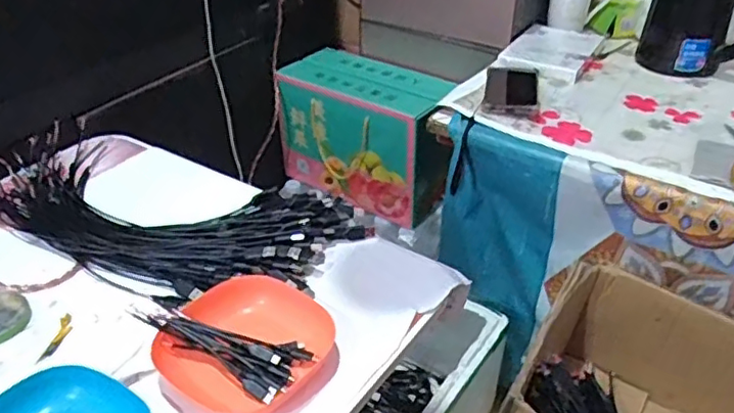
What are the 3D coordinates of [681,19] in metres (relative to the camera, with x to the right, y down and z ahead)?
(0.506, -0.300, 1.004)

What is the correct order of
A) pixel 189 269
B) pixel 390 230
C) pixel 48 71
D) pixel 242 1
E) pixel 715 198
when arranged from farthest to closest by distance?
pixel 390 230
pixel 242 1
pixel 48 71
pixel 715 198
pixel 189 269

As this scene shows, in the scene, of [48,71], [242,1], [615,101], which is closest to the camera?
[48,71]

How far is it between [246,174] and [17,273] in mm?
556

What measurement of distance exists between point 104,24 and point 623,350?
0.842m

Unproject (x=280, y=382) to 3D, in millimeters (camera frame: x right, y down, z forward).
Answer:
(-72, 147, 520)

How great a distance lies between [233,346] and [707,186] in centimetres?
57.8

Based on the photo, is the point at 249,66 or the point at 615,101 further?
the point at 249,66

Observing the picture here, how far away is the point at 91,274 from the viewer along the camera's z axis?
0.648 metres

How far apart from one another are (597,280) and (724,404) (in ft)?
0.730

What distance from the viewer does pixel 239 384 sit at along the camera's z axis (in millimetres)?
520

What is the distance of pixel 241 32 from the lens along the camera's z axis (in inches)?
42.04

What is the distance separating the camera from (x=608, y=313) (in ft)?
2.718

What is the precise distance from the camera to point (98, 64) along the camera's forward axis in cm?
87.0

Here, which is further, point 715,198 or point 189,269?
point 715,198

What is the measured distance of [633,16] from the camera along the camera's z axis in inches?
44.59

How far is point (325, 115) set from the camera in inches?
44.96

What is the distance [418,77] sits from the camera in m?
1.149

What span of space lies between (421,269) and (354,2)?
0.701 metres

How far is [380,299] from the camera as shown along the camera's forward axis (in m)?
0.608

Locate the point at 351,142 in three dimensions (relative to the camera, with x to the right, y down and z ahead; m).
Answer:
(-0.029, -0.116, 1.133)

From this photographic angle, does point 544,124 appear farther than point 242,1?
No

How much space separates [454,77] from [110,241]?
2.342ft
